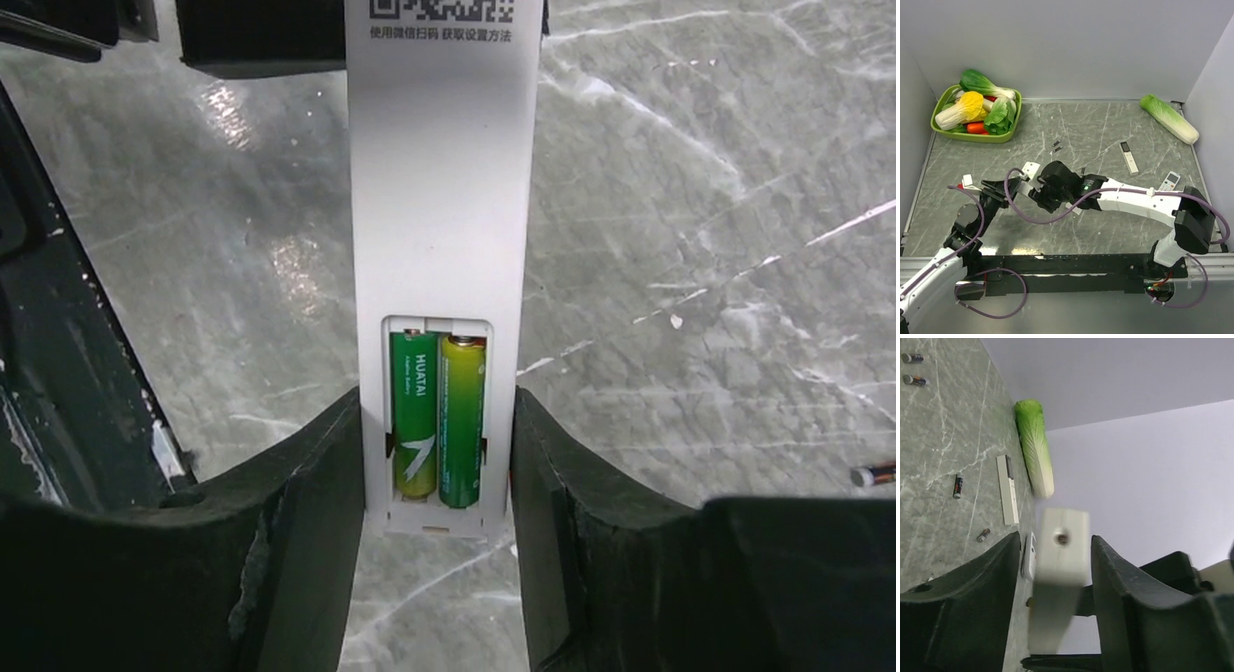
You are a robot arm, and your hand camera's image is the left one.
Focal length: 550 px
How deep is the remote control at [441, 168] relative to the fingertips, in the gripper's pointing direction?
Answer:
10 mm ahead.
